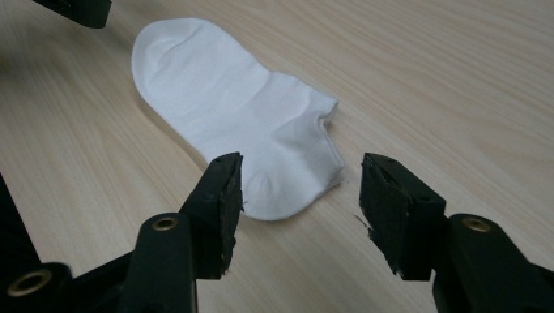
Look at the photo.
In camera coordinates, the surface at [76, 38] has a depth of 25.1 cm.
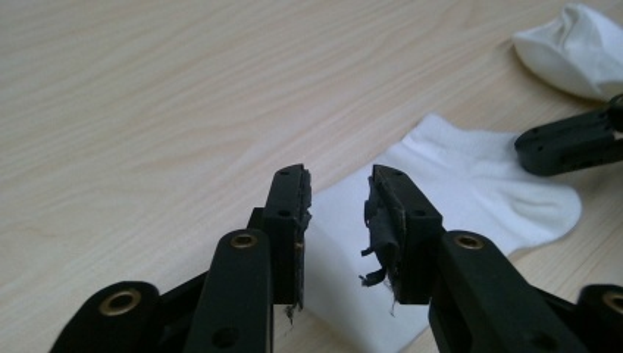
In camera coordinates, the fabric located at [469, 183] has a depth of 17.5 cm.
